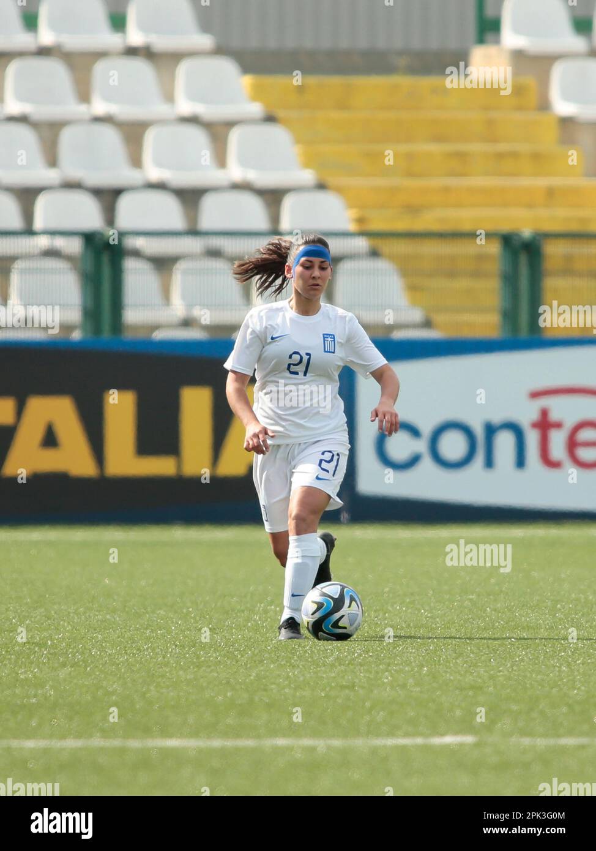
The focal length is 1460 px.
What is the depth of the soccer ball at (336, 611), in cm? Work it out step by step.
Edges: (301, 611), (363, 611)
Real size ≈ 29.6 cm
Size in pixels = 363 - 301 = 62 px
Distance = focal length * real size / size in pixels = 1460 * 29.6 / 62 = 697.0 cm
